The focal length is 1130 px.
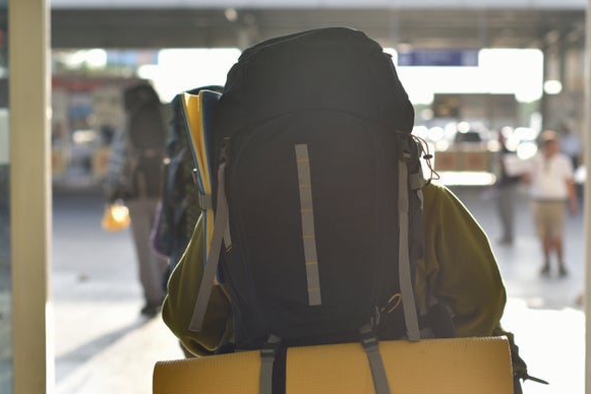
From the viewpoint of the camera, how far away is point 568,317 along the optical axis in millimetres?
9751

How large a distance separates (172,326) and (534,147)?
26.8 m

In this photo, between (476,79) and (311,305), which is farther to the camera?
(476,79)

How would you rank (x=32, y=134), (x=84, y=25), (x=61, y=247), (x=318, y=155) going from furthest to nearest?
(x=84, y=25), (x=61, y=247), (x=32, y=134), (x=318, y=155)

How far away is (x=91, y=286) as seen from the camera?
462 inches

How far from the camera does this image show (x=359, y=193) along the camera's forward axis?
221cm

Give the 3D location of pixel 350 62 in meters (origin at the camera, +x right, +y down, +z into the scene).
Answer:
(0.11, -0.26, 2.22)

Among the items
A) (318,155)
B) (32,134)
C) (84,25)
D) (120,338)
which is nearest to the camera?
(318,155)

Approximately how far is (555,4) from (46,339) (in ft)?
50.8

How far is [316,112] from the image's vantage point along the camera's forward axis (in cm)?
220

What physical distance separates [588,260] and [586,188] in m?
0.30

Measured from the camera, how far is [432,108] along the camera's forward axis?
101ft

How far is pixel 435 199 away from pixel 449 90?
28329mm

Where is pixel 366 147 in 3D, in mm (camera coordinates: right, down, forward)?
(139, -96, 2211)

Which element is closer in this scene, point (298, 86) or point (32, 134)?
point (298, 86)

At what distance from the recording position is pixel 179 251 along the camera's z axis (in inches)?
172

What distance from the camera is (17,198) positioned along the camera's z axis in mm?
4590

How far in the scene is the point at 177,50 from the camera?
28.4 meters

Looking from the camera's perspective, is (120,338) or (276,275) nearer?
(276,275)

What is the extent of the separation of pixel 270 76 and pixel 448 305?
610mm

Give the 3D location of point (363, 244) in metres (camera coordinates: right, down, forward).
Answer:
(0.13, 0.09, 2.21)

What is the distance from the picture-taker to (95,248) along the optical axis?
15.6 m

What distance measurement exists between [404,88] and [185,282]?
2.01ft
